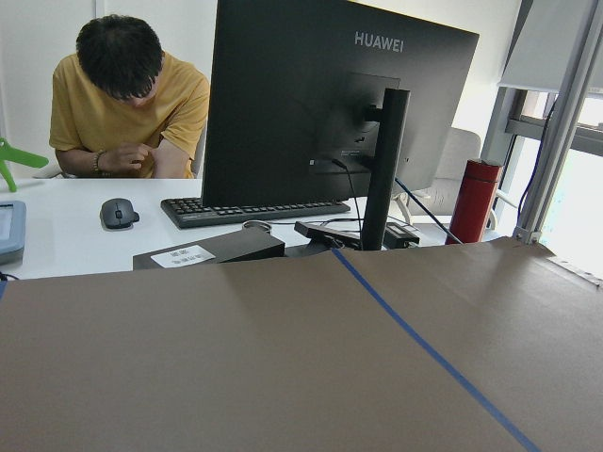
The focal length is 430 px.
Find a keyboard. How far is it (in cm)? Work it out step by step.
Location: (187, 212)
Edge pixels: (166, 213), (339, 213)
Apparent span = 339 - 166 = 173 px
True span ≈ 35.0 cm
Distance from the camera = focal length · true span / apparent span = 430 · 35.0 / 173 = 87.0 cm
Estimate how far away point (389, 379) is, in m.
0.39
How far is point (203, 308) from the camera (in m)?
0.43
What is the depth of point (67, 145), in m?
1.05
